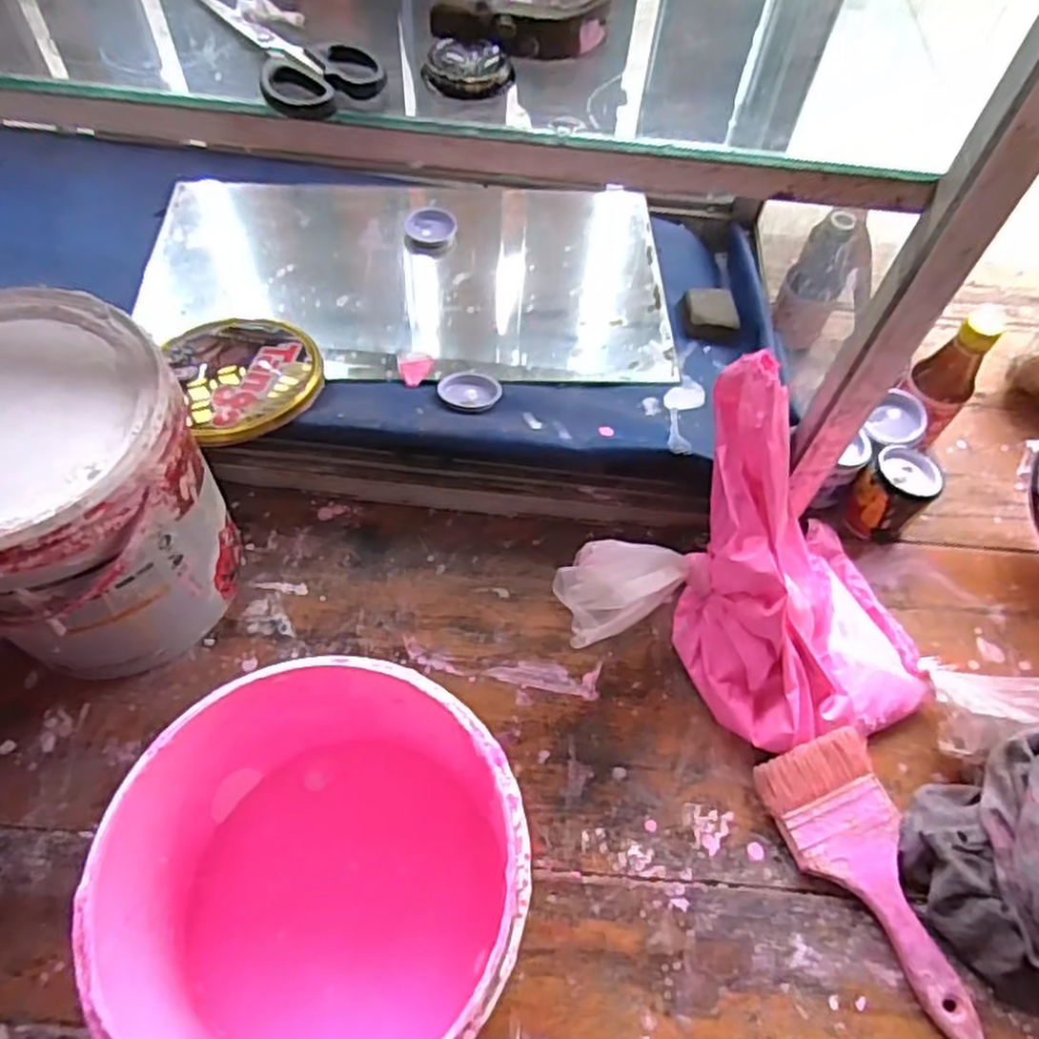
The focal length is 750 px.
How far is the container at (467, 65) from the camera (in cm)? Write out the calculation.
Edges: (421, 67), (514, 76)
Real span ≈ 4.8 cm
Span in pixels = √((514 - 421)² + (76 - 67)²) = 93 px
Distance from the camera = focal length · real span / span in pixels = 750 · 4.8 / 93 = 38.7 cm
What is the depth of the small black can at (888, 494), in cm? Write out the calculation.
Edges: (928, 454), (851, 532)
Real span ≈ 9.0 cm
Span in pixels = √((928 - 851)² + (532 - 454)²) = 110 px
Distance from the camera = focal length · real span / span in pixels = 750 · 9.0 / 110 = 61.4 cm
